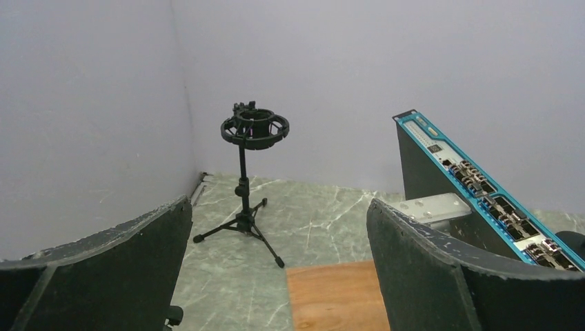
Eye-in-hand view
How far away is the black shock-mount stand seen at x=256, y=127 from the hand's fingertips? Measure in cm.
26.1 cm
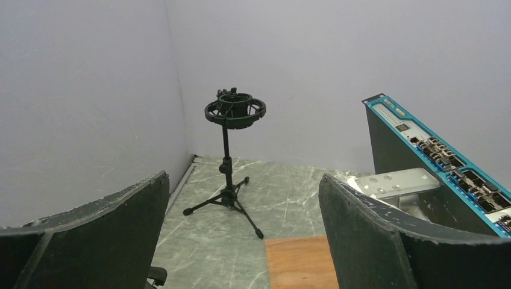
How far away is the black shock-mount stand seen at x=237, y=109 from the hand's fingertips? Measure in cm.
25.0 cm
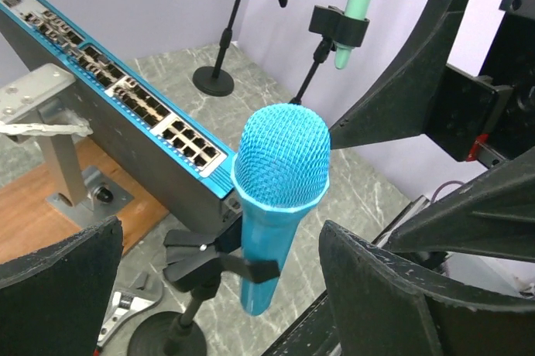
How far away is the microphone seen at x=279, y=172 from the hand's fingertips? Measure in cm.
3.5 cm
